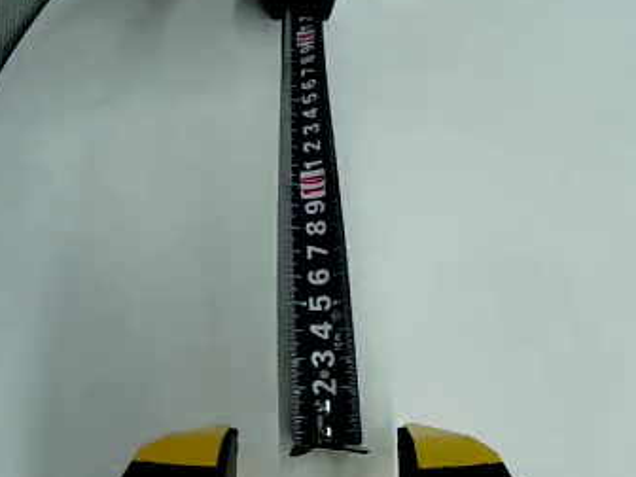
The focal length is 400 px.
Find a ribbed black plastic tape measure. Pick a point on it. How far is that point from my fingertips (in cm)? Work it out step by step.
Where the fingertips would meet: at (318, 424), depth ≈ 12.5 cm
Ribbed black plastic tape measure: at (326, 421), depth ≈ 12.0 cm
Forward = object depth − fingertip depth = 12.0 − 12.5 = -0.5 cm
Right of the fingertips ≈ 0.2 cm
Down from the fingertips ≈ -0.4 cm
Total distance = √(forward² + right² + down²) = √((-0.5)² + 0.2² + (-0.4)²) = 0.7 cm
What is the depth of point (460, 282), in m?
0.159
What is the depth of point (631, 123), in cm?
20.5
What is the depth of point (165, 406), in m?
0.138
